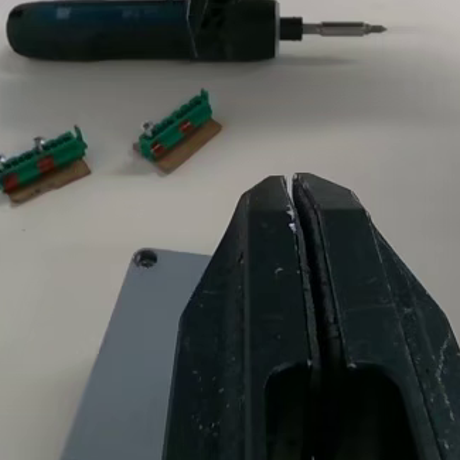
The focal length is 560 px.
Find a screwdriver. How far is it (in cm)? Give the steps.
Pixel: (75, 29)
Edge pixels: (7, 29), (385, 29)
Size in pixels = 385 - 7 = 378 px
Physical size ~ 24.6 cm
Depth = focal length * physical size / size in pixels = 560 * 24.6 / 378 = 36.4 cm
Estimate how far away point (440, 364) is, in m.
0.059
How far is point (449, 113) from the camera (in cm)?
31.9
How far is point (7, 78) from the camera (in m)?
0.358
